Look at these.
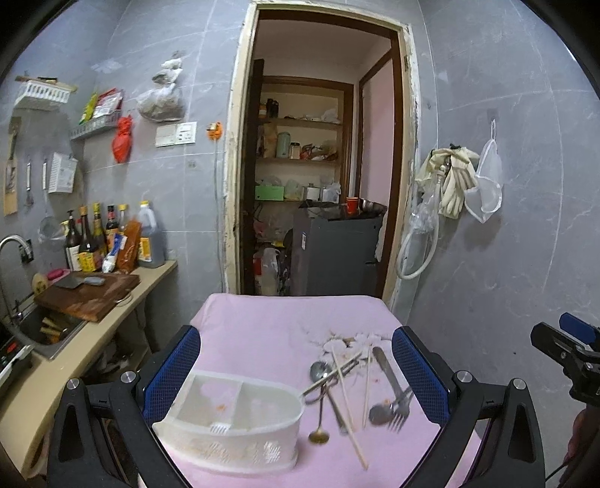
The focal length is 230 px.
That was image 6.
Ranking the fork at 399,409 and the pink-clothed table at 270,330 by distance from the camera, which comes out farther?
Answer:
I think the pink-clothed table.
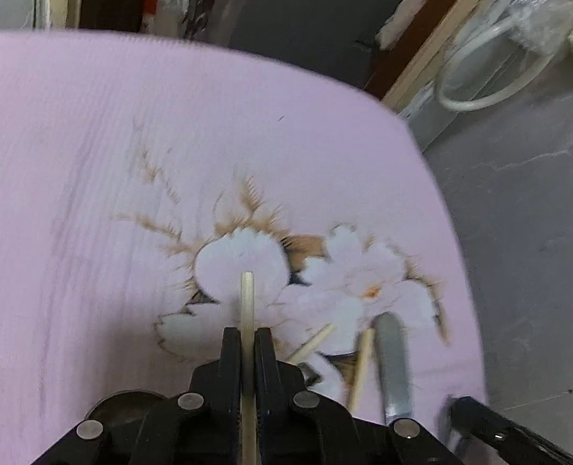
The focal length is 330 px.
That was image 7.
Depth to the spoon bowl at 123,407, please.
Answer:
Close to 9.1 centimetres.
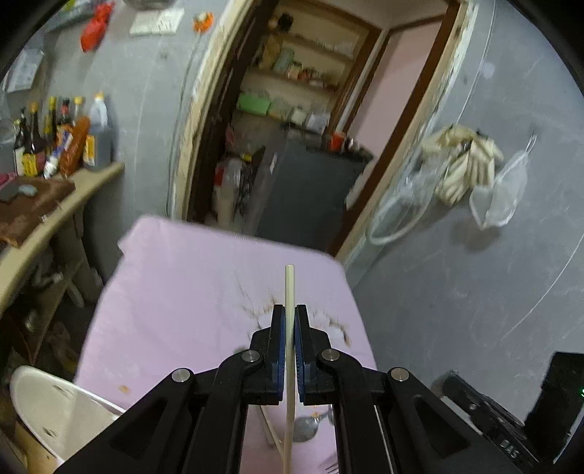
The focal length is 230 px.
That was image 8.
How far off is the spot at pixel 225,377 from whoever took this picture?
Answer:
Somewhere near 6.5 centimetres.
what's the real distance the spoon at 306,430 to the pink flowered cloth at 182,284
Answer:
Around 30.6 centimetres.
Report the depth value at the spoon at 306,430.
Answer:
Looks like 24.0 centimetres.
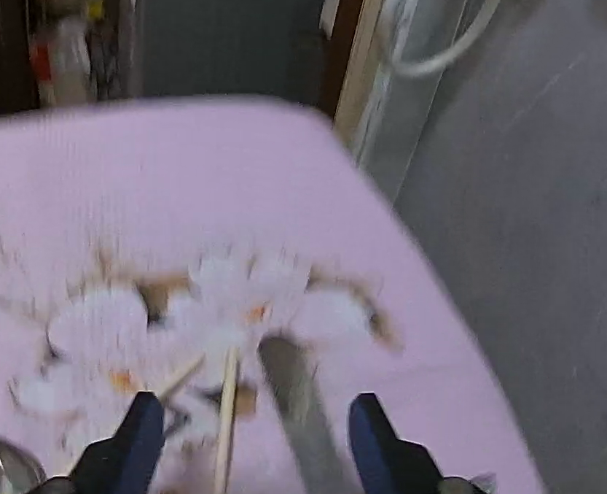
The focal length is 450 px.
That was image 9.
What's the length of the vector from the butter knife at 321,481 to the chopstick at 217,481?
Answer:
Just about 4.2 centimetres.
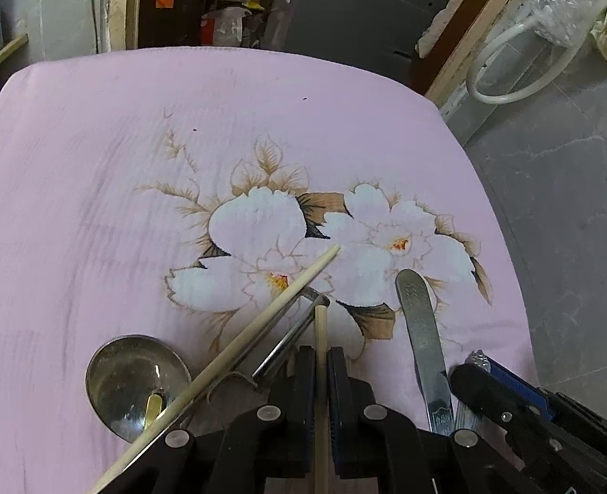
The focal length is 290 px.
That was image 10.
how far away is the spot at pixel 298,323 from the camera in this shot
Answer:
12.7 centimetres, roughly.
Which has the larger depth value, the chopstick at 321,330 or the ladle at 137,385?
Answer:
My answer is the chopstick.
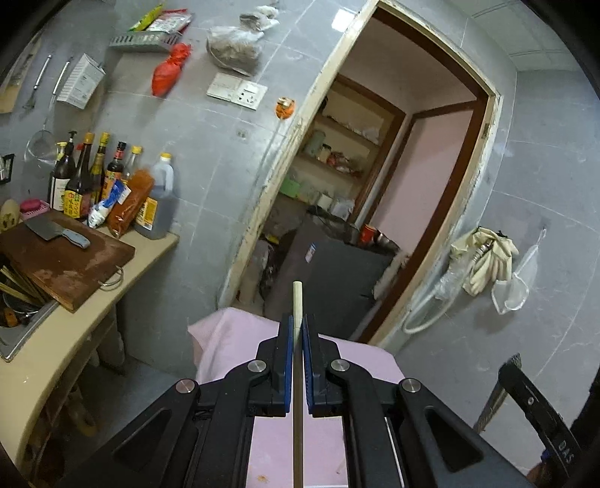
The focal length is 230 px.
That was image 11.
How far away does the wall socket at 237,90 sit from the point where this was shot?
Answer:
It's roughly 53.5 centimetres from the lens.
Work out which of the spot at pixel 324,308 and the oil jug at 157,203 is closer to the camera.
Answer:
Going with the oil jug at 157,203.
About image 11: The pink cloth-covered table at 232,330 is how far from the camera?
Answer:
Around 44.4 centimetres.
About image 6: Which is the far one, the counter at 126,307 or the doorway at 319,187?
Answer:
It would be the doorway.
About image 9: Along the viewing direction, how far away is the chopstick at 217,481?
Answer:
Its depth is about 15.5 centimetres.
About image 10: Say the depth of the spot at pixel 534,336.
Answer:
Estimated at 41.6 centimetres.
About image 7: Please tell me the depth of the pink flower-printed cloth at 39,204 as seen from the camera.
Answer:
Maybe 12.8 centimetres.
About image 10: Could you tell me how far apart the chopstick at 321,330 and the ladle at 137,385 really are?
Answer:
Straight line: 8.1 centimetres.
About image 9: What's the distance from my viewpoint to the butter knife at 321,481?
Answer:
The butter knife at 321,481 sits about 16.3 centimetres away.
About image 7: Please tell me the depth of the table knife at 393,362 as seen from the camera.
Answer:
I'd say 17.0 centimetres.
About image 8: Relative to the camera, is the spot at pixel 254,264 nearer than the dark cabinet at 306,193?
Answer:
Yes
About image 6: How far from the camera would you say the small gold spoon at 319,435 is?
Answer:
The depth is 25.9 centimetres.
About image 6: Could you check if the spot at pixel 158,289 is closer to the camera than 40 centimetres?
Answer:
No
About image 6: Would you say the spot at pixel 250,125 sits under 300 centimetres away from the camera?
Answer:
Yes
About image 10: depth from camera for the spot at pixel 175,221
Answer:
About 13.8 centimetres.
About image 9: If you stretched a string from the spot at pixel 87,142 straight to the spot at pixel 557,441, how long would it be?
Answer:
I get 65.1 centimetres.
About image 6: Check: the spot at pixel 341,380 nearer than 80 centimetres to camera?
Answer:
Yes
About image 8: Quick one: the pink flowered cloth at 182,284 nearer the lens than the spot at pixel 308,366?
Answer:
No
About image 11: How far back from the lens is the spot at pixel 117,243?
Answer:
I'd say 45.0 centimetres.
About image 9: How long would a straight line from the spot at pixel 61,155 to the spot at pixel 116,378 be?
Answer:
Approximately 18.3 centimetres.
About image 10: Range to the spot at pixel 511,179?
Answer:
The spot at pixel 511,179 sits about 50.9 centimetres away.
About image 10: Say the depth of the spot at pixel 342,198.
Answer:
The camera is 17.4 centimetres from the spot at pixel 342,198.
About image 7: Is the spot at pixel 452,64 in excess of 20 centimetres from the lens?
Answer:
Yes
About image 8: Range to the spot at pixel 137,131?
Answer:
Around 51.9 centimetres.
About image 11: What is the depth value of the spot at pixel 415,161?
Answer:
Roughly 142.9 centimetres from the viewpoint.
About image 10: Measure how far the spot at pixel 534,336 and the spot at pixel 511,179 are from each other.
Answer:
About 33.2 centimetres, straight-line.
